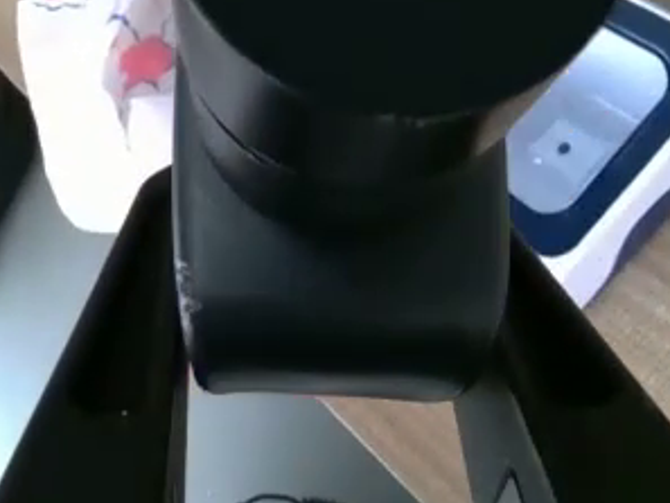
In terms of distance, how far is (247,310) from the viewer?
0.084 metres

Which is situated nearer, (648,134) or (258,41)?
(258,41)

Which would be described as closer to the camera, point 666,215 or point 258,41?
point 258,41

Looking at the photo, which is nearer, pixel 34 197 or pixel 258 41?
pixel 258 41

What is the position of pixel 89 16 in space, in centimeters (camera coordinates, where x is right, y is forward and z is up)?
(-14.0, 40.3, 13.4)

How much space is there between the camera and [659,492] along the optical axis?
0.261 ft

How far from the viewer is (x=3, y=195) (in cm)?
146.7

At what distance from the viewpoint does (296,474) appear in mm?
1104

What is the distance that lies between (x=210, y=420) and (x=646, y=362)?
0.964 metres

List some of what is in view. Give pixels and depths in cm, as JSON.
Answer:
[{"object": "scanner", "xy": [630, 127], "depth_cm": 29.2}]

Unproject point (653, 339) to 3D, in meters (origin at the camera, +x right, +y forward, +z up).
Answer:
(0.125, 0.314, -0.035)

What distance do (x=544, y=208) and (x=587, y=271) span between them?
0.030 m

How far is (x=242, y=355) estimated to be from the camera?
0.286 ft

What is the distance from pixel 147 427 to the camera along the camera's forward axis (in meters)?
0.079

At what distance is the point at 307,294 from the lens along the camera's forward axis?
84mm

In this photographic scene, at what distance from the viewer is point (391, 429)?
35.0cm

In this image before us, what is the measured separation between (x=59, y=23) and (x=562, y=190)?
0.270 m

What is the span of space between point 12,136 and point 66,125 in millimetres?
1175
